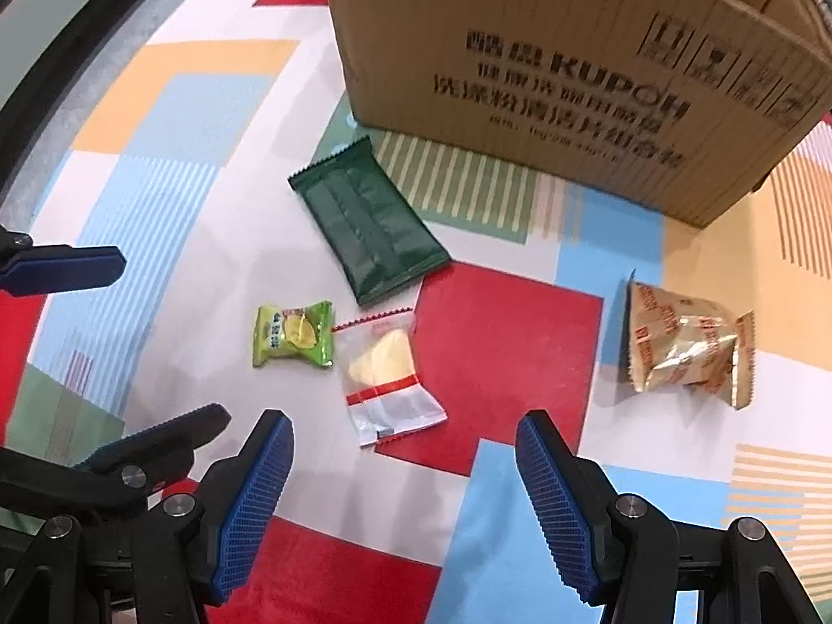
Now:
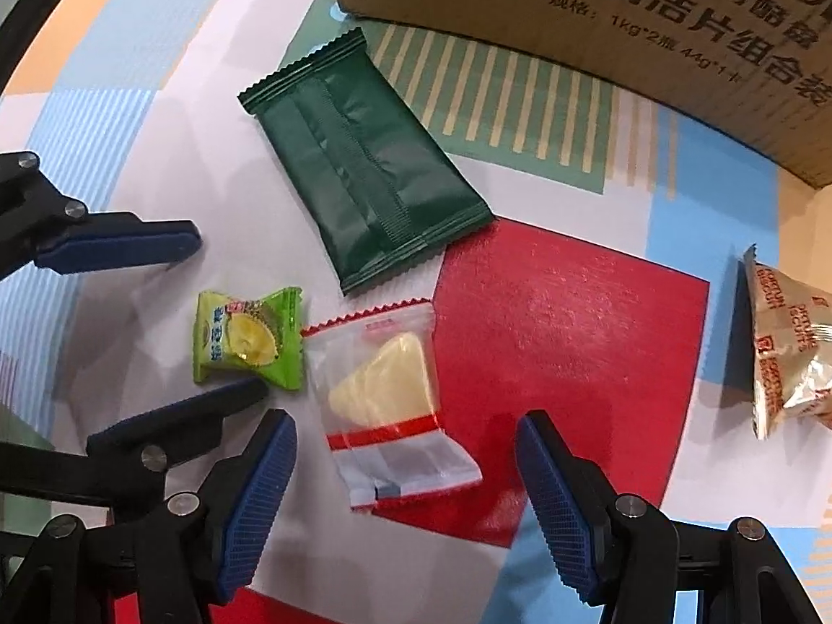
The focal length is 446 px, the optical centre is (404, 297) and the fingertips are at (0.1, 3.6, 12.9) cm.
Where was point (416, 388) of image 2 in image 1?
[404, 363]
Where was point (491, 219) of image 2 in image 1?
[451, 261]
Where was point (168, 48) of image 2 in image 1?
[226, 134]
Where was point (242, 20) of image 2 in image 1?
[283, 120]
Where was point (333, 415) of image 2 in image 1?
[350, 380]
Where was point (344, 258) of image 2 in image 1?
[359, 285]
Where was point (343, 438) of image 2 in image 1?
[357, 395]
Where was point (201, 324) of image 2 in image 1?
[262, 325]
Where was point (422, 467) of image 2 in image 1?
[408, 413]
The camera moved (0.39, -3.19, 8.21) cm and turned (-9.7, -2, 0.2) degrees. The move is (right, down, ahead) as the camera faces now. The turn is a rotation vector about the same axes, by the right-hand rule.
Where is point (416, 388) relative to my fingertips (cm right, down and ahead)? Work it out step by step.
In image 1: (404, 363)
Lens distortion: small
Corrected for the turn = (404, 363) rotated by (9.7, 2, -0.2) degrees = (420, 287)
Parallax in y = 287 - 388 = -101 px
Pixels from centre = 287 - 297 = -10 px
Depth = (focal length · move down - pixels from centre · move ahead) / parallax = (446 · (-3.19) - (-10) · 8.21) / (-101) = (-1422.74 - (-82.1)) / (-101) = -1340.64 / (-101) = 13.3 cm
Right of the camera = (x - centre x) · depth / focal length = (416 - 404) · 13.3 / 446 = 0.4 cm
Down from the camera = (y - centre y) · depth / focal length = (388 - 297) · 13.3 / 446 = 2.7 cm
From the fingertips = (right, down, depth) - fingertips = (0.4, 2.7, 13.3) - (0.1, 3.6, 12.9) = (0.3, -0.9, 0.4) cm
Between the fingers? maybe
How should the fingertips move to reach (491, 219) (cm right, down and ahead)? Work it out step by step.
In image 1: (451, 261)
Lens distortion: small
Corrected for the turn = (451, 261) rotated by (9.7, 2, -0.2) degrees = (468, 183)
Parallax in y = 183 - 219 = -36 px
Pixels from centre = 183 - 297 = -114 px
Depth = (focal length · move down - pixels from centre · move ahead) / parallax = (446 · (-3.19) - (-114) · 8.21) / (-36) = (-1422.74 - (-935.94)) / (-36) = -486.8 / (-36) = 13.5 cm
Right of the camera = (x - centre x) · depth / focal length = (491 - 404) · 13.5 / 446 = 2.6 cm
Down from the camera = (y - centre y) · depth / focal length = (219 - 297) · 13.5 / 446 = -2.4 cm
From the fingertips = (right, down, depth) - fingertips = (2.6, -2.4, 13.5) - (0.1, 3.6, 12.9) = (2.5, -6.0, 0.6) cm
Between the fingers? no
